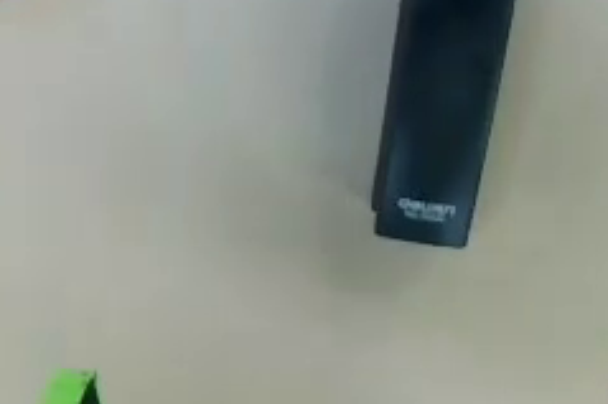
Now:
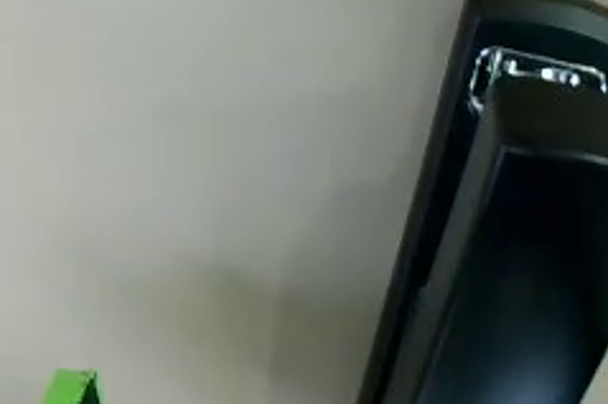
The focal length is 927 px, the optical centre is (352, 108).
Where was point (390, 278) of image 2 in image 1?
[394, 45]
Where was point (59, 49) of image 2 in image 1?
out of view
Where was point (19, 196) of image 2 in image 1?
[143, 14]
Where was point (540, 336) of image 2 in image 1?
out of view
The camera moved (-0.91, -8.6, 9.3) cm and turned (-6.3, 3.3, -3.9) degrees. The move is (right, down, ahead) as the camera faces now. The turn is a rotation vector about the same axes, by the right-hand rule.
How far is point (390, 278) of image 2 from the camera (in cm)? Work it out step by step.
In image 1: (394, 45)
Lens distortion: small
Corrected for the turn = (394, 45) rotated by (6.3, -3.3, 3.9) degrees = (349, -57)
Parallax in y = -57 − 278 = -335 px
Pixels from centre = -57 − 108 = -165 px
Depth = (focal length × move down − pixels from centre × move ahead) ÷ parallax = (927 × (-8.6) − (-165) × 9.3) ÷ (-335) = (-7972.2 − (-1534.5)) ÷ (-335) = -6437.7 ÷ (-335) = 19.2 cm
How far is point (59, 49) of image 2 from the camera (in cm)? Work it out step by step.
In image 1: out of view, so can't triangulate
Depth by eye ≈ 17.9 cm
